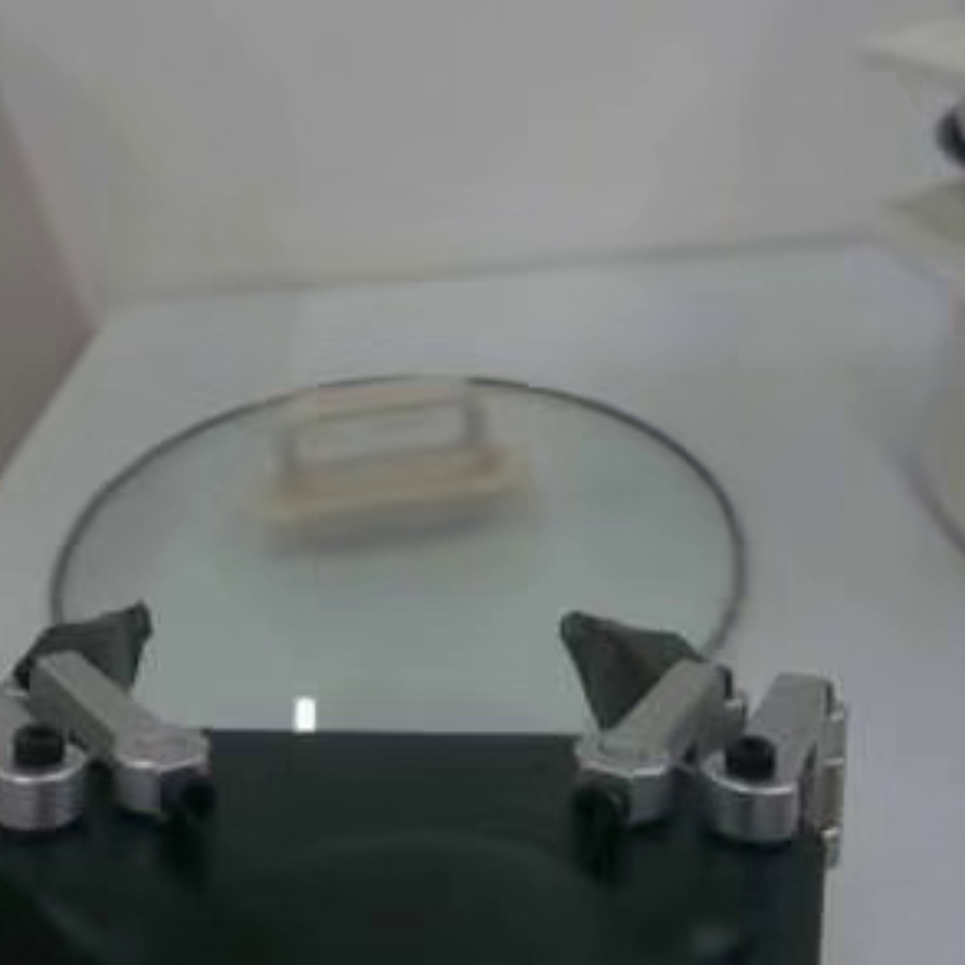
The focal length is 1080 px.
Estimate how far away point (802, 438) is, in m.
0.489
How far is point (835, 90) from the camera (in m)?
0.654
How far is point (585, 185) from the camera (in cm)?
69.1
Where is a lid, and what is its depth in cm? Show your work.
Pixel: (402, 543)
Edges: (60, 553), (743, 553)
Span in the image = 743 − 60 = 683 px
Physical span ≈ 28.1 cm
Depth = focal length × physical span / span in the image = 1080 × 28.1 / 683 = 44.4 cm
